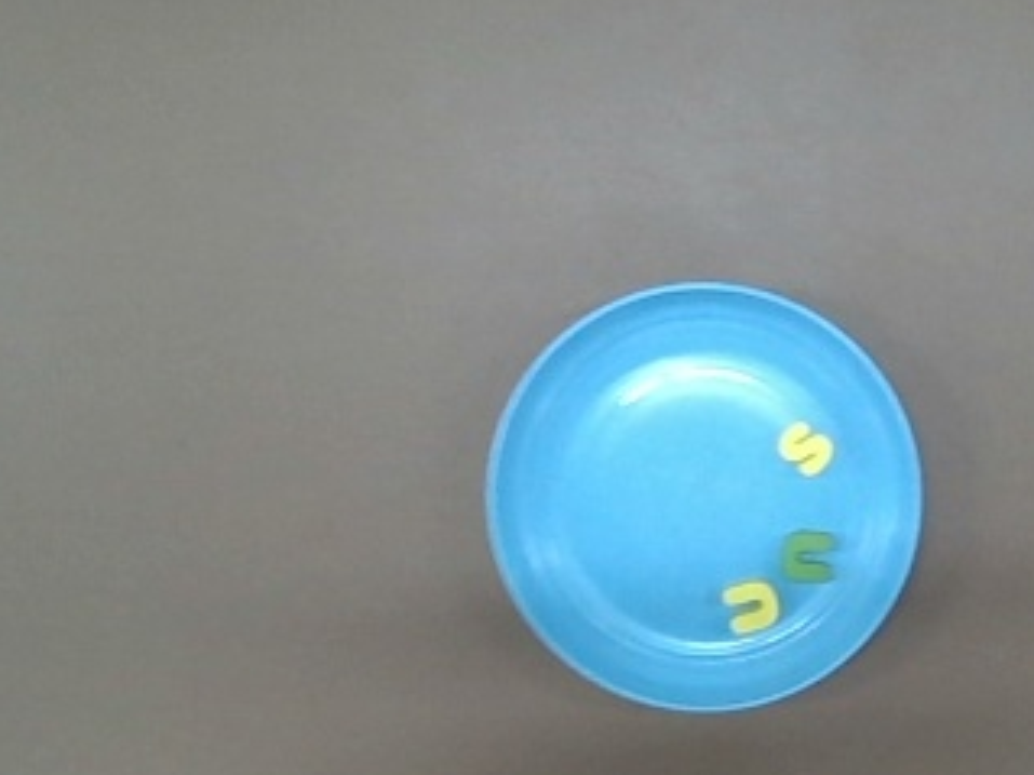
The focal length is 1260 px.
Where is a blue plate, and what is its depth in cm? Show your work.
Location: (705, 481)
Endpoints: (487, 497), (918, 497)
Size in pixels = 918 − 487 = 431 px
Physical size ≈ 19.7 cm
Depth = focal length × physical size / size in pixels = 1260 × 19.7 / 431 = 57.6 cm
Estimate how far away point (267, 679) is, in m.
0.62
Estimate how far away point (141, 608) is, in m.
0.62
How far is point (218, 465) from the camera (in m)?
0.61
